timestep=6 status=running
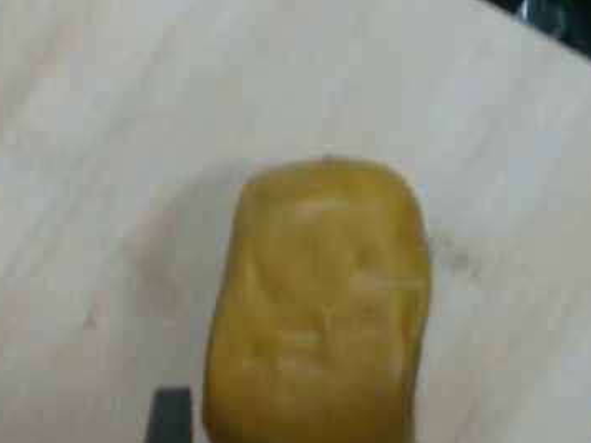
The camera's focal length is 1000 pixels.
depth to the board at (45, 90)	11.7 inches.
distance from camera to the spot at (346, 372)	9.4 inches.
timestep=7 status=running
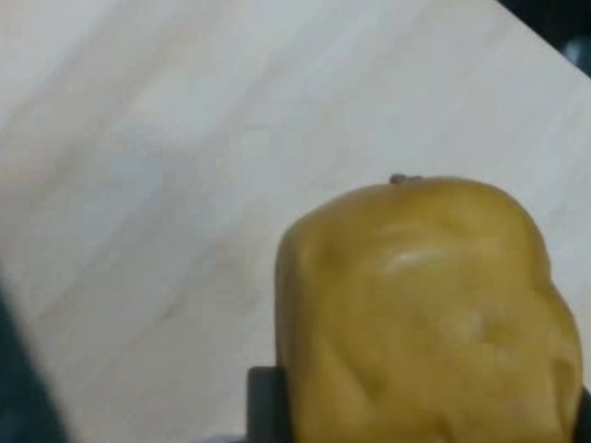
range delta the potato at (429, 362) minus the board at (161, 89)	-6.2 inches.
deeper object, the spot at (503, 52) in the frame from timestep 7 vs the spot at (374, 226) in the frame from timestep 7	The spot at (503, 52) in the frame from timestep 7.
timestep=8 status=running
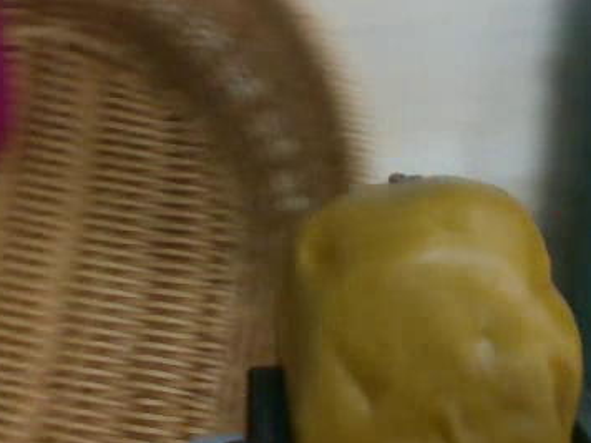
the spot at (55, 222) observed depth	14.9 inches.
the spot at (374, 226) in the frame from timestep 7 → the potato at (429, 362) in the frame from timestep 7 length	0.9 inches.
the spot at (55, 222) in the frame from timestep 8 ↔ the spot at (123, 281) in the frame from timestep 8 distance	1.4 inches.
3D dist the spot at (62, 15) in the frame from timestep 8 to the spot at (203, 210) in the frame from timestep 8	3.7 inches.
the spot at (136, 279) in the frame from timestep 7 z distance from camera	12.0 inches.
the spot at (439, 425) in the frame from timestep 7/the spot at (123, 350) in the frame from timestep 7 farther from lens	The spot at (123, 350) in the frame from timestep 7.
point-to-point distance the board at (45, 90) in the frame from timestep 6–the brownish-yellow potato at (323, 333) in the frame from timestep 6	4.7 inches.
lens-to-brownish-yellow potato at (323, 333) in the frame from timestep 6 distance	9.4 inches.
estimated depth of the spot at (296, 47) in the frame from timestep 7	12.5 inches.
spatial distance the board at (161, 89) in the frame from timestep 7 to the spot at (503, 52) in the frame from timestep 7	4.3 inches.
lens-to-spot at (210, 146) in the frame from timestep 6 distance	11.7 inches.
